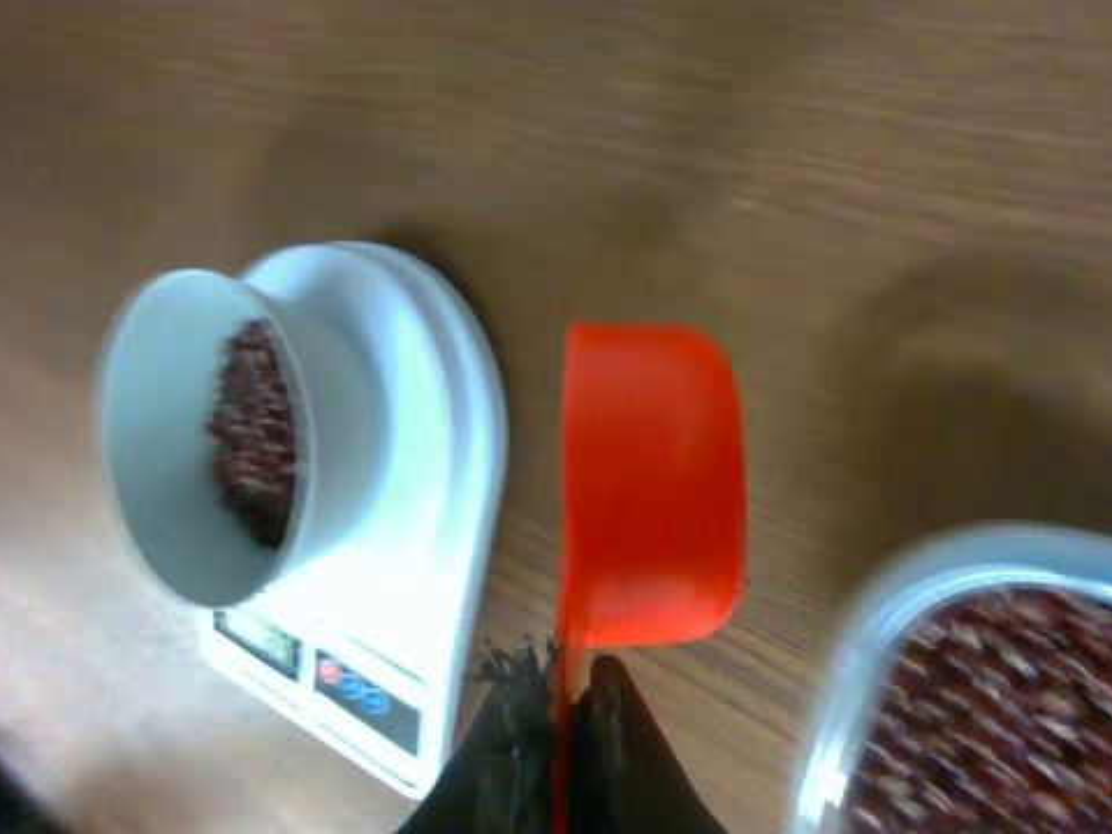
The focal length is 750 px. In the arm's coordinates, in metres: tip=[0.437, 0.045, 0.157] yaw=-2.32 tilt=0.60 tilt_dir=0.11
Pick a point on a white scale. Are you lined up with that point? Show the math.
White scale: pixel (344, 645)
Going straight down, the gripper lands at: (819, 502)
Offset right in the image ≈ -0.195 m
Offset up in the image ≈ -0.075 m
Image right, in the arm's axes = (cos(yaw), sin(yaw)) = (cos(-2.32), sin(-2.32)) = (-0.681, -0.732)
Image up, in the arm's axes = (-sin(yaw), cos(yaw)) = (0.732, -0.681)
Move = offset right · image right + offset up · image up = -0.195 · (-0.681, -0.732) + (-0.075) · (0.732, -0.681) = (0.078, 0.194) m
New position = tip + move = (0.437, 0.045) + (0.078, 0.194) = (0.515, 0.239) m
Length of the move = √(0.078² + 0.194²) = 0.209 m
Lined up (within 0.02 m)? 0.209 ≥ 0.02, so no
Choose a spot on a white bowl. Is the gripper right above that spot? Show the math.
White bowl: pixel (179, 320)
Going straight down, the gripper lands at: (819, 502)
Offset right in the image ≈ -0.227 m
Offset up in the image ≈ 0.062 m
Image right, in the arm's axes = (cos(yaw), sin(yaw)) = (cos(-2.32), sin(-2.32)) = (-0.681, -0.732)
Image up, in the arm's axes = (-sin(yaw), cos(yaw)) = (0.732, -0.681)
Move = offset right · image right + offset up · image up = -0.227 · (-0.681, -0.732) + 0.062 · (0.732, -0.681) = (0.200, 0.124) m
New position = tip + move = (0.437, 0.045) + (0.200, 0.124) = (0.637, 0.169) m
Length of the move = √(0.200² + 0.124²) = 0.235 m
Lined up (within 0.02 m)? 0.235 ≥ 0.02, so no
